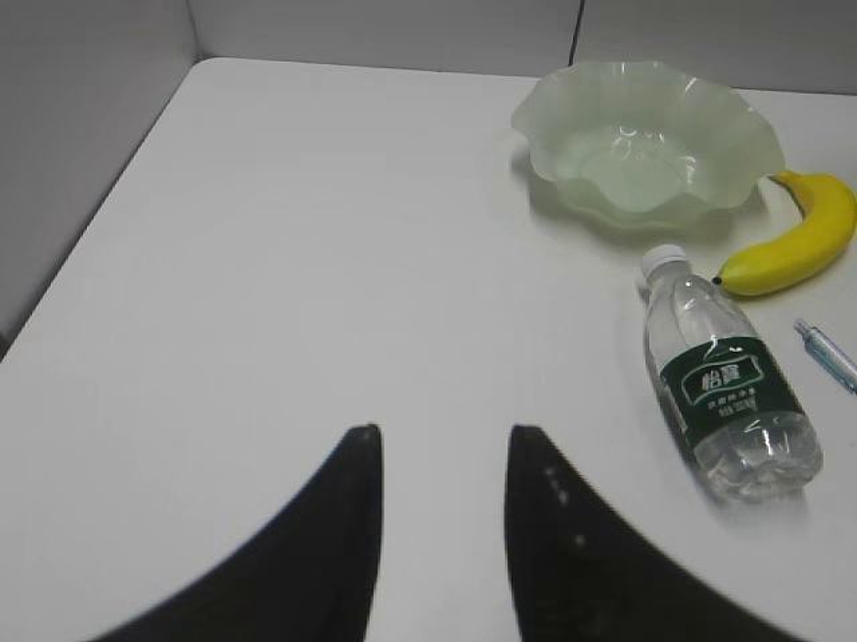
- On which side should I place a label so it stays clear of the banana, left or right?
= left
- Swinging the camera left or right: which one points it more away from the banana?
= left
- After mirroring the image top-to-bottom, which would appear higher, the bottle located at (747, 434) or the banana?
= the bottle
